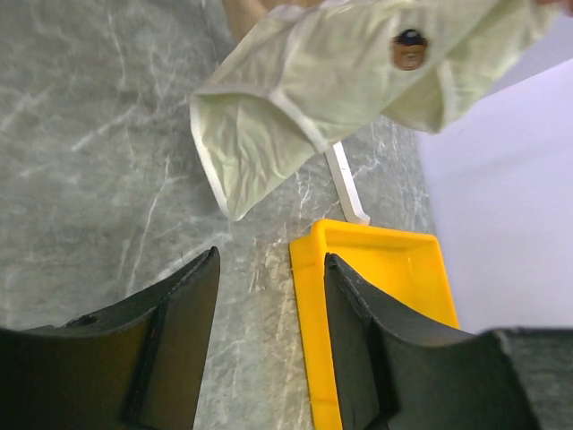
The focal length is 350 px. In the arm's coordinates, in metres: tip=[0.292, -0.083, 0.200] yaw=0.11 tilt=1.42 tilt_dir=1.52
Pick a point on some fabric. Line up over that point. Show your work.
Fabric: at (311, 75)
Going straight down, the gripper lands at: (103, 315)
Error right in the image ≈ 0.030 m
Error up in the image ≈ 0.135 m
Image right, in the arm's axes = (cos(yaw), sin(yaw)) = (cos(0.11), sin(0.11)) = (0.994, 0.110)
Image up, in the arm's axes = (-sin(yaw), cos(yaw)) = (-0.110, 0.994)
Move = error right · image right + error up · image up = 0.030 · (0.994, 0.110) + 0.135 · (-0.110, 0.994) = (0.015, 0.137) m
New position = tip + move = (0.292, -0.083) + (0.015, 0.137) = (0.307, 0.054) m
Distance to move = √(0.015² + 0.137²) = 0.138 m
Lined up before the move (within 0.02 m)? 0.138 ≥ 0.02, so no
